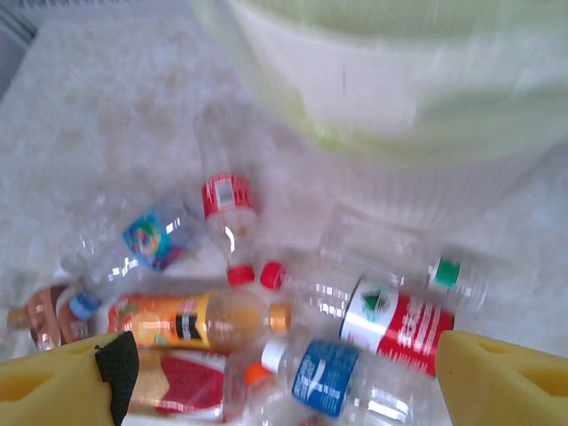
<question>If this picture were rotated 90 degrees clockwise, which of the orange cap @ 255,373 or the barcode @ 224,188 would be further left?</question>
<answer>the orange cap</answer>
<question>If y grows downward from the top of the photo, does the barcode have a bigger y than the orange cap @ 255,373?</question>
<answer>no</answer>
